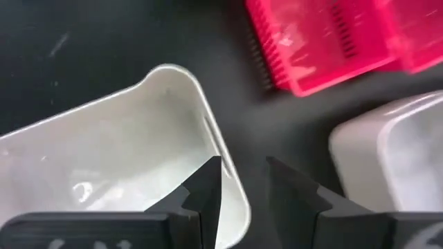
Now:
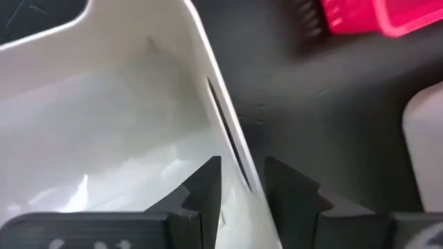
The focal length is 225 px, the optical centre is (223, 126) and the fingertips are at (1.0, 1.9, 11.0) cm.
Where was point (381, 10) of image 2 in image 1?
[293, 81]
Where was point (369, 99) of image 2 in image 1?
[305, 131]
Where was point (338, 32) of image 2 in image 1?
[281, 88]
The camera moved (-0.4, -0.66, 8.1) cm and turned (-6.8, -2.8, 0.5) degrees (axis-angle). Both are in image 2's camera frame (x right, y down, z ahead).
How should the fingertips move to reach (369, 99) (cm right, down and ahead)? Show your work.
Same point in image 1: (305, 131)
Lens distortion: small
Corrected for the turn = (305, 131) rotated by (6.8, 2.8, -0.5) degrees = (318, 103)
Shift in x = 318 - 369 = -51 px
Pixels from centre = 318 - 223 = 95 px
Depth = (focal length · move right - pixels from centre · move ahead) / shift = (225 · (-0.4) - 95 · 8.1) / (-51) = (-90 - 769.5) / (-51) = -859.5 / (-51) = 16.9 cm
Right of the camera = (x - centre x) · depth / focal length = (369 - 223) · 16.9 / 225 = 11.0 cm
Down from the camera = (y - centre y) · depth / focal length = (99 - 126) · 16.9 / 225 = -2.0 cm
Offset = (right, down, depth) - fingertips = (11.0, -2.0, 16.9) - (1.0, 1.9, 11.0) = (10.0, -3.9, 5.9) cm
Would the fingertips close on that exact spot? no
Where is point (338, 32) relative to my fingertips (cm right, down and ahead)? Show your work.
Same point in image 1: (281, 88)
Lens distortion: small
Corrected for the turn = (281, 88) rotated by (6.8, 2.8, -0.5) degrees = (294, 58)
Shift in x = 294 - 338 = -44 px
Pixels from centre = 294 - 223 = 71 px
Depth = (focal length · move right - pixels from centre · move ahead) / shift = (225 · (-0.4) - 71 · 8.1) / (-44) = (-90 - 575.1) / (-44) = -665.1 / (-44) = 15.1 cm
Right of the camera = (x - centre x) · depth / focal length = (338 - 223) · 15.1 / 225 = 7.7 cm
Down from the camera = (y - centre y) · depth / focal length = (32 - 126) · 15.1 / 225 = -6.3 cm
Offset = (right, down, depth) - fingertips = (7.7, -6.3, 15.1) - (1.0, 1.9, 11.0) = (6.7, -8.2, 4.1) cm
Would the fingertips close on that exact spot? no
